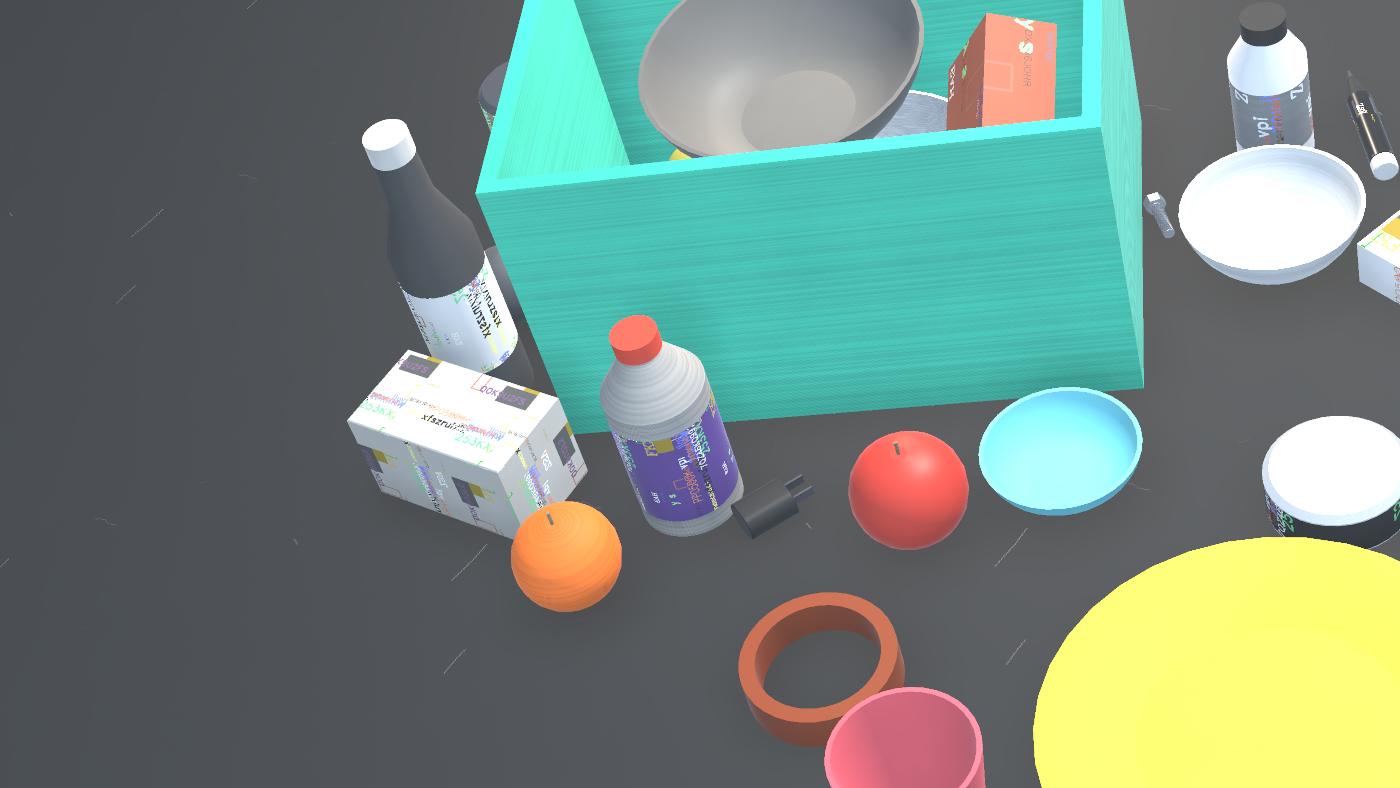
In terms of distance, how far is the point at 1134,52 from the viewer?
1814 mm

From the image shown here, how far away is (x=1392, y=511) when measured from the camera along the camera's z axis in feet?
4.726

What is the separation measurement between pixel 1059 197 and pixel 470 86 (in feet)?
2.131

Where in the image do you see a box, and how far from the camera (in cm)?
[467,443], 159.4 cm

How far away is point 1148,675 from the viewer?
1427 millimetres

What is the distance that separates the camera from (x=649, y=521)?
63.15 inches

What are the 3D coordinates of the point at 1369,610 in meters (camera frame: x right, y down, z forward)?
(0.379, 0.122, 1.415)

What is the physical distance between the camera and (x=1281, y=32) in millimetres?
1627

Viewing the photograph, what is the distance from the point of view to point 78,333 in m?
1.882

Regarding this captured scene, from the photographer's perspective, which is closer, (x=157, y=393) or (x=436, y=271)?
(x=436, y=271)

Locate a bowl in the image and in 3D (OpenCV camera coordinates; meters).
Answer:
(1061,450), at (0.226, 0.035, 1.562)

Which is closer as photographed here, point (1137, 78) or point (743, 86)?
point (743, 86)

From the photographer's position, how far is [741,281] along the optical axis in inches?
61.33

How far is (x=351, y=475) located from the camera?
170.5 cm

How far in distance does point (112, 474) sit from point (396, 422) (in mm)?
262

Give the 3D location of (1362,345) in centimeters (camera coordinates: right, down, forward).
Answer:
(41.5, -3.0, 156.8)

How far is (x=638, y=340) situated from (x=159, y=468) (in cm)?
43.3

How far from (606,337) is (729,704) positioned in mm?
262

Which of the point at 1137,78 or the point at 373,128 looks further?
the point at 1137,78
